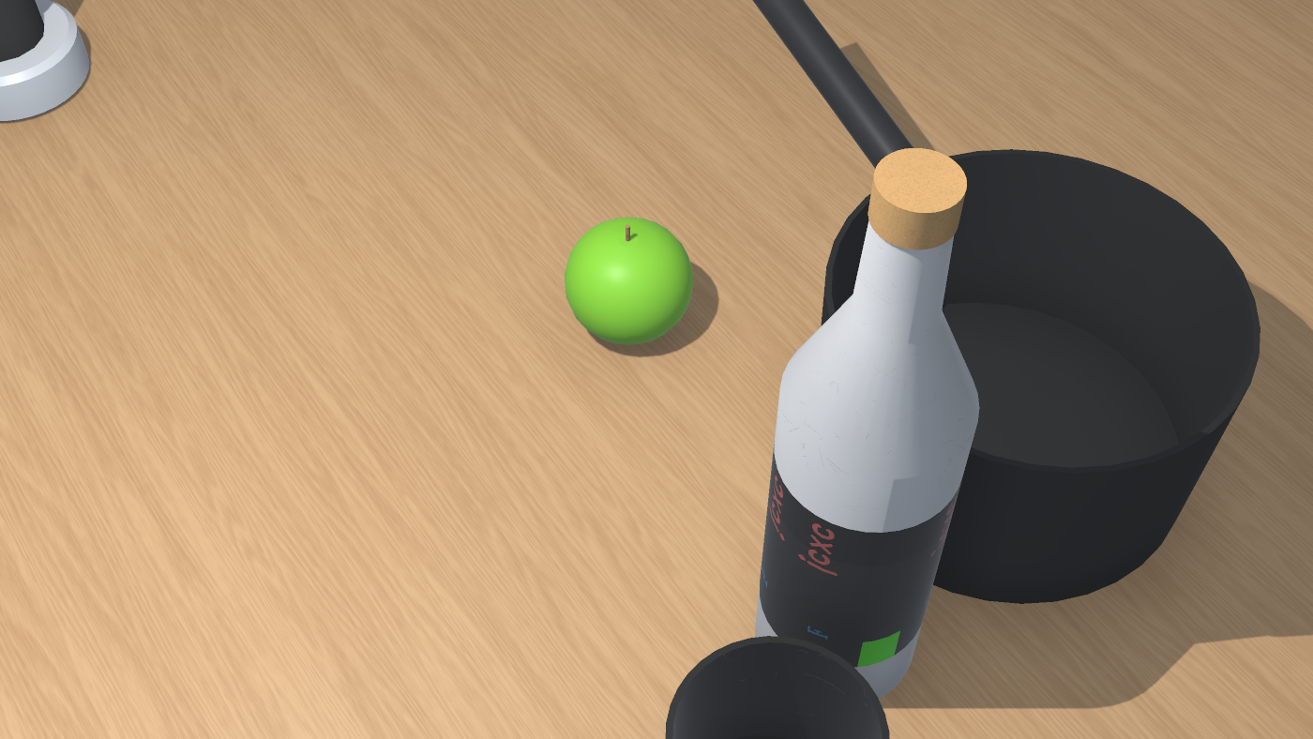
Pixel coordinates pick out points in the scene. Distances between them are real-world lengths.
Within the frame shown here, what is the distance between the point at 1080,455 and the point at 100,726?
0.498m

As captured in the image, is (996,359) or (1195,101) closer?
(996,359)

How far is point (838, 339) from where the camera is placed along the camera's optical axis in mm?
544

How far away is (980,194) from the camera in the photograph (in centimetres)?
78.7

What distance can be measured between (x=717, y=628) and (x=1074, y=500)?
17.9cm

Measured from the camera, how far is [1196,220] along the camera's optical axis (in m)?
0.736

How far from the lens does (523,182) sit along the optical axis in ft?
3.007

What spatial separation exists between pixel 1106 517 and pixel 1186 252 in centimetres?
15.7

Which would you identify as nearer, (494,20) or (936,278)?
(936,278)

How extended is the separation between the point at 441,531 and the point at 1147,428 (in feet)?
1.219

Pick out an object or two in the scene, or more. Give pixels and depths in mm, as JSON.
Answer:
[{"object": "bottle", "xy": [873, 438], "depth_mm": 547}]

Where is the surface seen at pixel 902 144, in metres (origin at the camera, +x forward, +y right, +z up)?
(0.767, 0.125, 0.114)

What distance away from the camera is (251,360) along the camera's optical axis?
829 millimetres

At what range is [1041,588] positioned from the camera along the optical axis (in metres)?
0.723

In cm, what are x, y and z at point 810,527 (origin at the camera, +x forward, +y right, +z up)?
(59.6, 6.1, -6.2)

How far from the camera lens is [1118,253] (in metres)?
0.789

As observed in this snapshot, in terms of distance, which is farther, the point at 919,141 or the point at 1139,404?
the point at 919,141

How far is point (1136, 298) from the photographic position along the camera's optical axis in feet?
2.614
